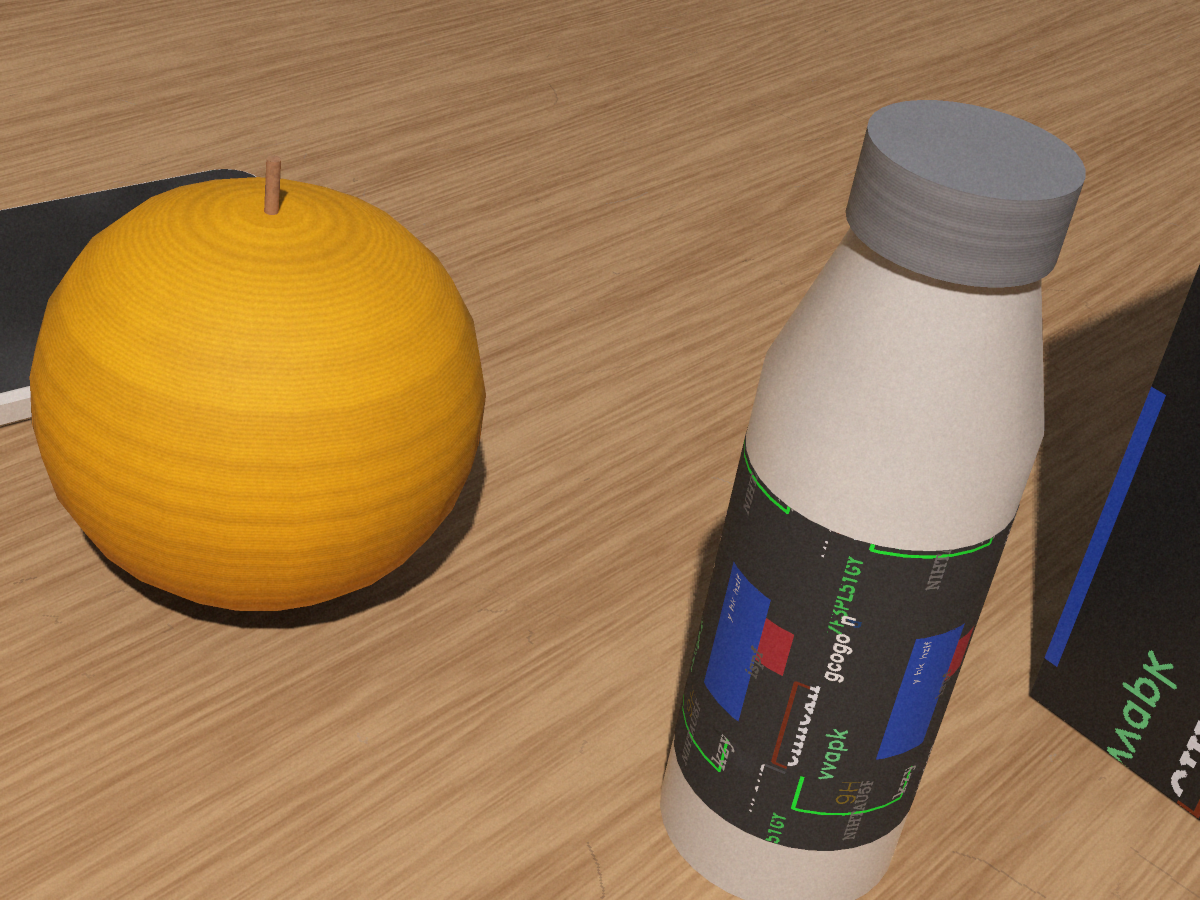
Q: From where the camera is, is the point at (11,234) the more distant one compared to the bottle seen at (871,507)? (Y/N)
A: Y.
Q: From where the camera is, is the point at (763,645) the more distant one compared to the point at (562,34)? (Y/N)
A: N.
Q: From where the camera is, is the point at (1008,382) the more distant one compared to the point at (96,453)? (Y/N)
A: N.
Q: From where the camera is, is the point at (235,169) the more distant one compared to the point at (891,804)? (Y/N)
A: Y.
